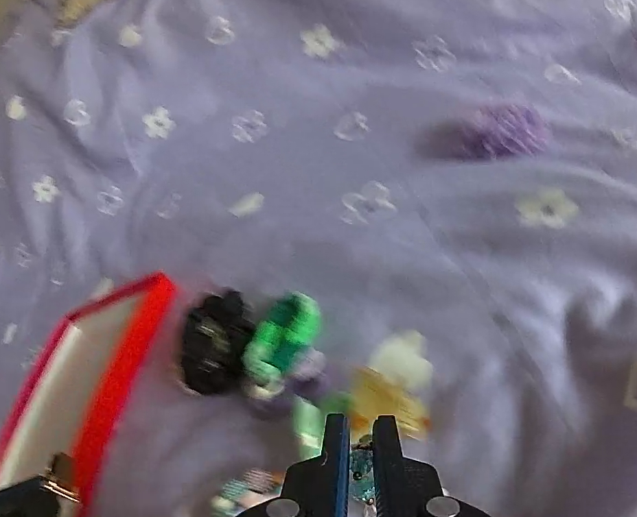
The depth at the spot at pixel (546, 230) is 23.5 cm.
The spot at pixel (92, 312) lies at a distance from the spot at pixel (610, 337) of about 50.0 cm.
Going straight from the spot at pixel (5, 310) to the spot at pixel (430, 477) covers 78.5 cm.
The z-distance from the camera to the spot at pixel (92, 312) is 44.9 cm.
The range from the camera to the spot at pixel (610, 337) is 17.0 cm.
For the spot at pixel (474, 11) versus the spot at pixel (430, 477), closer to the camera is the spot at pixel (430, 477).
The range from the camera to the spot at pixel (84, 273) is 54.1 cm.
The range from the camera to the spot at pixel (5, 310) is 60.1 cm.
